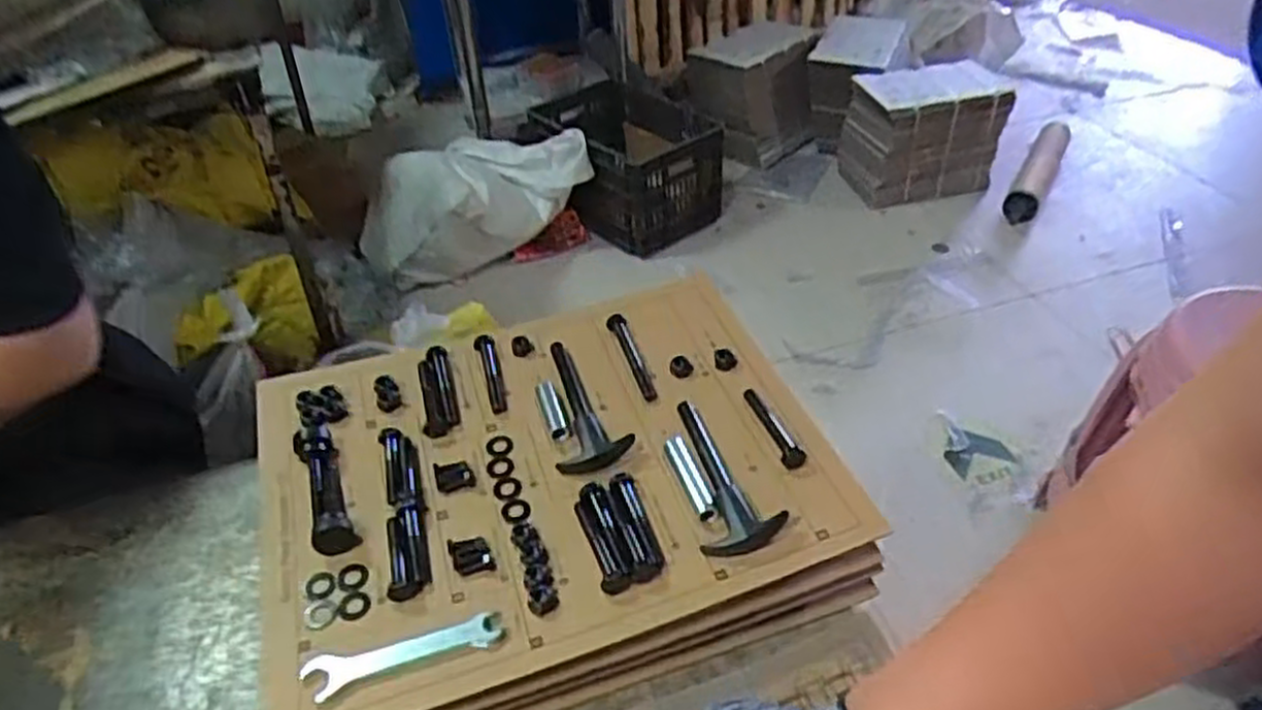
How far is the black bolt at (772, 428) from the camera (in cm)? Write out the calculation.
Edges: (743, 391), (801, 467)
Physical size across the view ≈ 6.6 cm
Size in the image = √((801 - 743)² + (467 - 391)²) = 96 px
Focal length ≈ 810 px
Distance from the camera = focal length · physical size / size in the image = 810 · 6.6 / 96 = 55.7 cm
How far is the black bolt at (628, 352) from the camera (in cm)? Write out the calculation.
Edges: (612, 314), (656, 400)
Physical size across the view ≈ 7.6 cm
Size in the image = √((656 - 612)² + (400 - 314)²) = 97 px
Distance from the camera = focal length · physical size / size in the image = 810 · 7.6 / 97 = 63.5 cm
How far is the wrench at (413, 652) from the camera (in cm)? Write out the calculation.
Edges: (301, 681), (500, 614)
Physical size across the view ≈ 12.3 cm
Size in the image = √((500 - 301)² + (681 - 614)²) = 210 px
Distance from the camera = focal length · physical size / size in the image = 810 · 12.3 / 210 = 47.4 cm
